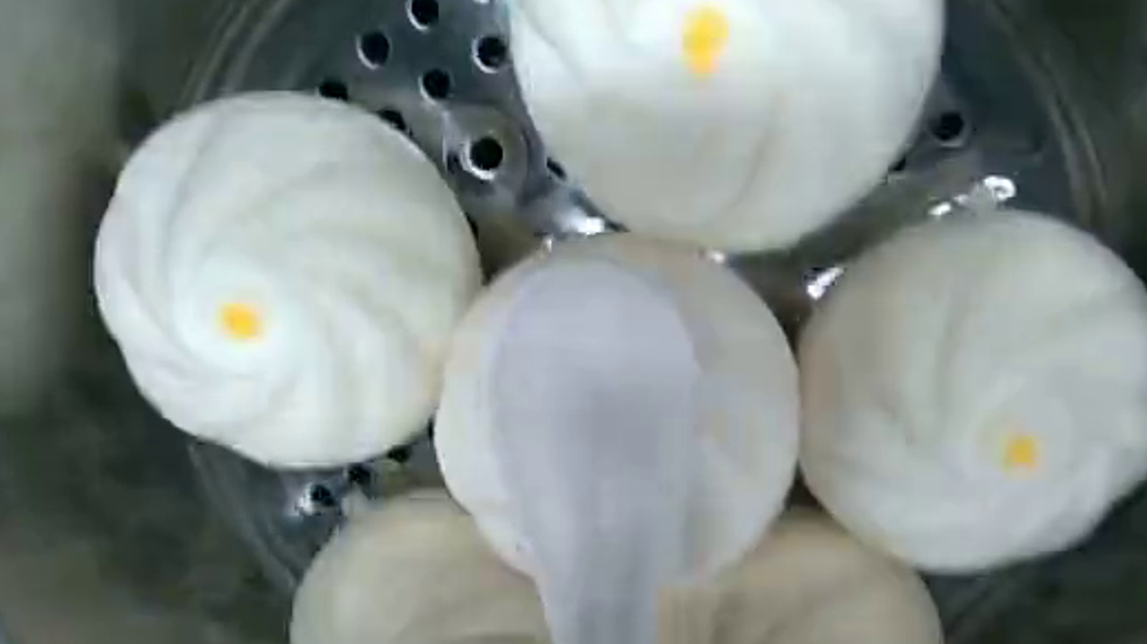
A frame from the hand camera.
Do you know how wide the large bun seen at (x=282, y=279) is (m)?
0.069

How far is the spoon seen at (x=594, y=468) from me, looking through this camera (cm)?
14.1

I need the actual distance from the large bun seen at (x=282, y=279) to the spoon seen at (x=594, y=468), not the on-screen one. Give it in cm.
7.3

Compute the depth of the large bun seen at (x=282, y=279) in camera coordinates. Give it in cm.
16.1

